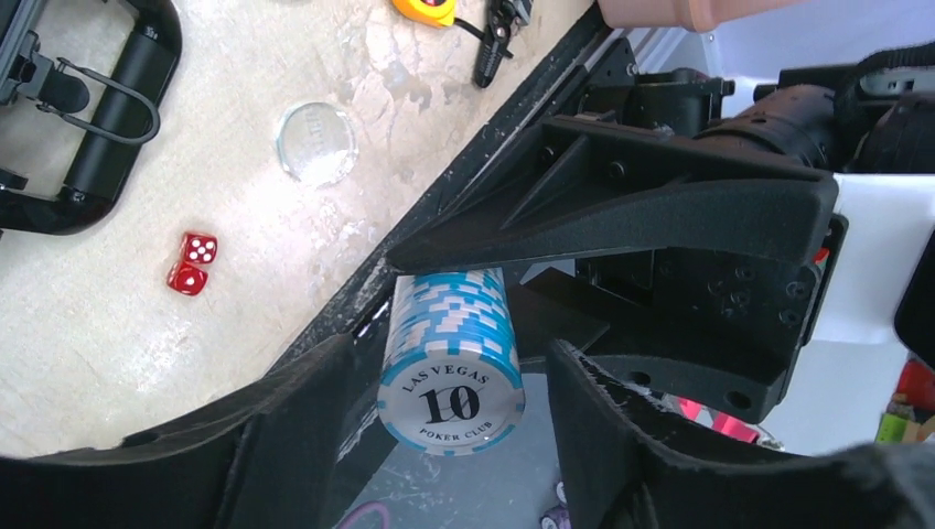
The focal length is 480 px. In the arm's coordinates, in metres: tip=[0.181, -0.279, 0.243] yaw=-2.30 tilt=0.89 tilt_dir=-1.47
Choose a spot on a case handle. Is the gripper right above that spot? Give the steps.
Case handle: at (111, 122)
Going straight down, the gripper lands at: (450, 345)
Offset right in the picture ≈ -0.064 m
Offset up in the picture ≈ 0.073 m
Picture right, in the arm's axes = (cos(yaw), sin(yaw)) = (cos(-2.30), sin(-2.30)) = (-0.666, -0.746)
Picture up, in the arm's axes = (-sin(yaw), cos(yaw)) = (0.746, -0.666)
Move = offset right · picture right + offset up · picture up = -0.064 · (-0.666, -0.746) + 0.073 · (0.746, -0.666) = (0.097, -0.001) m
Goal = tip + move = (0.181, -0.279) + (0.097, -0.001) = (0.278, -0.280) m
Distance to move = √(0.097² + (-0.001)²) = 0.097 m
Lined up (within 0.02 m)? 0.097 ≥ 0.02, so no
